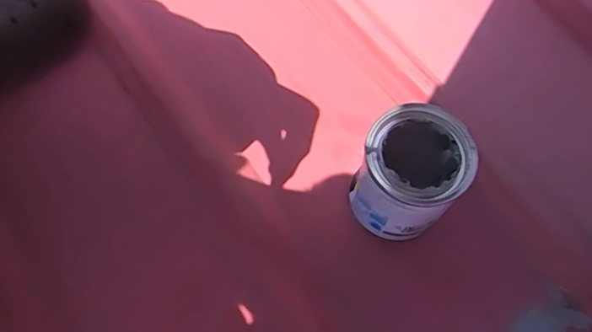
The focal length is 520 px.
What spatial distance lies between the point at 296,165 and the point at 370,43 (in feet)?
0.490

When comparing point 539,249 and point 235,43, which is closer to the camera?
point 539,249

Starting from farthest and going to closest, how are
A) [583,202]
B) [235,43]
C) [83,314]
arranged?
[235,43] > [583,202] > [83,314]

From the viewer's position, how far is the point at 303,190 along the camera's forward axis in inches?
18.97

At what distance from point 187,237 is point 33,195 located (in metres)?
0.149

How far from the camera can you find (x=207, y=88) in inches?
20.27

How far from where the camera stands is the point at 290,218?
461 mm

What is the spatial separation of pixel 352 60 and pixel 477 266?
236 millimetres

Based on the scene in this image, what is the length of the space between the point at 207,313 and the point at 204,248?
5.6 centimetres

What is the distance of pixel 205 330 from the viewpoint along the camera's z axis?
1.430 ft

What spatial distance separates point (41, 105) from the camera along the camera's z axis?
50.1 cm

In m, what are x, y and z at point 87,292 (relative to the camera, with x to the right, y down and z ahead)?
(-0.178, 0.109, 0.441)

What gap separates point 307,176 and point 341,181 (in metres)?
0.032

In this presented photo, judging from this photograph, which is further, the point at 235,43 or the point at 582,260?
the point at 235,43

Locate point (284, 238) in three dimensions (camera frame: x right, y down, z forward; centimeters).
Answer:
(-1.0, 6.4, 45.2)

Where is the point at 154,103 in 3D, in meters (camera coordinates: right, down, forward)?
(-0.136, -0.061, 0.496)

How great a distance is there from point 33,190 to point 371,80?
0.339m

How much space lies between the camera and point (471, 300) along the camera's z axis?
1.467 feet

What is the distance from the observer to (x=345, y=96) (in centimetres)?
51.8

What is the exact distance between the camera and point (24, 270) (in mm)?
439

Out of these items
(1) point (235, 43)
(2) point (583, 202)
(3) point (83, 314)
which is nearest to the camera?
(3) point (83, 314)

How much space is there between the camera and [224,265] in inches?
17.81
